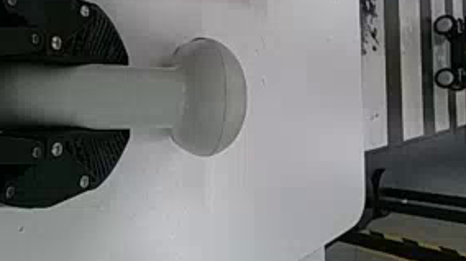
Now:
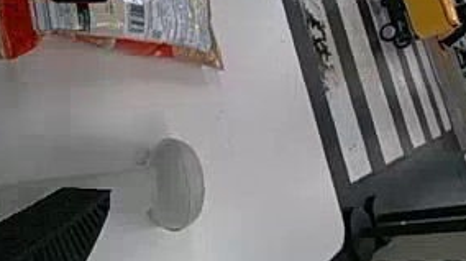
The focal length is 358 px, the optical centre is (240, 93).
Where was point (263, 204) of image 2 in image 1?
[286, 159]
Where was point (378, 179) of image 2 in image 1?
[391, 154]
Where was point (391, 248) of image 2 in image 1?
[386, 222]
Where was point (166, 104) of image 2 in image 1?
[198, 15]
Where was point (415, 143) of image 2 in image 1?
[439, 127]
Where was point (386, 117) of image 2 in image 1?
[416, 94]
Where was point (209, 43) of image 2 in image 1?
out of view
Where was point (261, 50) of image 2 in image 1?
out of view
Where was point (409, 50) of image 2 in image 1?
hidden
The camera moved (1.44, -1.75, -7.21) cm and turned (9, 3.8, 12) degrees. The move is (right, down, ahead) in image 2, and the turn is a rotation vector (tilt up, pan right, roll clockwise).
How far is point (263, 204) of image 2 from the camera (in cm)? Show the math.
Same point in image 1: (286, 159)
Lens distortion: small
With the camera's turn undone = (286, 159) rotated by (-9, -3.8, -12) degrees = (283, 209)
Parallax in x = 283 − 263 = 20 px
Pixels from centre = 283 − 240 = 43 px
Depth = (focal length × move right − pixels from centre × move ahead) ÷ parallax = (358 × 1.44 − 43 × (-7.21)) ÷ 20 = (515.52 − (-310.03)) ÷ 20 = 825.55 ÷ 20 = 41.3 cm
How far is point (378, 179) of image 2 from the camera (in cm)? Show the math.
Same point in image 1: (391, 154)
Lens distortion: small
With the camera's turn undone = (391, 154) rotated by (-9, -3.8, -12) degrees = (383, 180)
Parallax in x = 383 − 378 = 5 px, too small to triangulate
Estimated depth ≈ 265.8 cm
